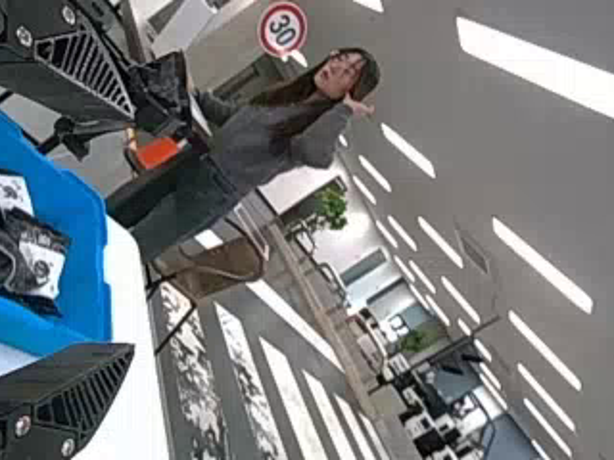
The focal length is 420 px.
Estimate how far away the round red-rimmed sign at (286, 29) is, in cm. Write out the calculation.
True span: about 43.6 cm
Edge pixels: (258, 29), (306, 29)
Span in pixels = 306 - 258 = 48 px
Distance = focal length * true span / span in pixels = 420 * 43.6 / 48 = 381.5 cm
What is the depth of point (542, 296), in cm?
427.7
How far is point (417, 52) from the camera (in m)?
3.85
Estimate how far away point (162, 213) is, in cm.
144.9
